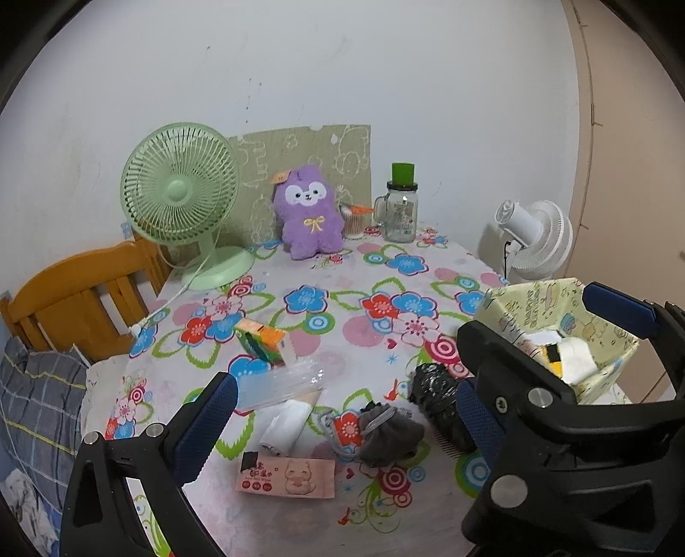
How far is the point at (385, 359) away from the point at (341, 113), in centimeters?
Best guess: 57.1 cm.
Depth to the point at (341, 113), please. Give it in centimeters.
The camera is 52.9 cm from the point at (341, 113).
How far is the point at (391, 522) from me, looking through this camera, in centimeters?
Roughly 16.2 cm from the viewpoint.
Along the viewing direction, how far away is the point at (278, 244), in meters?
About 0.634 m.
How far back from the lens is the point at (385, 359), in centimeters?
Depth: 32.3 cm.
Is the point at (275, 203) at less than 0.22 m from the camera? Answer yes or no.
no
